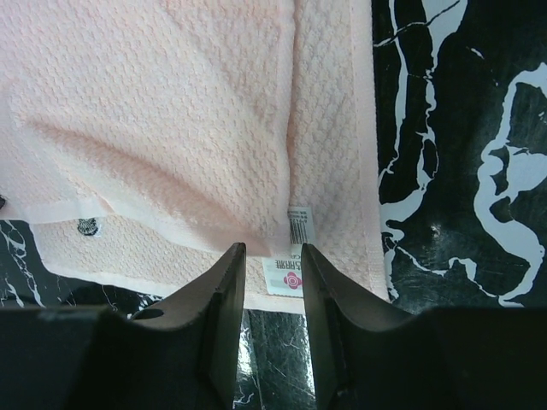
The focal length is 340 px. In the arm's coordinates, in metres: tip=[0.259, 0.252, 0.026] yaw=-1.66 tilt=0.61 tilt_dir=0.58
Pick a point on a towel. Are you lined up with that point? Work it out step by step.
Towel: pixel (329, 140)
Where the gripper would land if lowered vertically: (283, 239)
Offset right in the image: about 0.019 m
Offset up in the image: about 0.049 m
Image right, in the arm's axes = (cos(yaw), sin(yaw)) = (cos(-1.66), sin(-1.66)) = (-0.089, -0.996)
Image up, in the arm's axes = (-sin(yaw), cos(yaw)) = (0.996, -0.089)
Move = offset right * image right + offset up * image up = 0.019 * (-0.089, -0.996) + 0.049 * (0.996, -0.089) = (0.047, -0.023) m
New position = tip + move = (0.259, 0.252) + (0.047, -0.023) = (0.306, 0.229) m
Length of the move = sqrt(0.047^2 + (-0.023)^2) = 0.052 m
Lined up (within 0.02 m)? 0.052 >= 0.02, so no
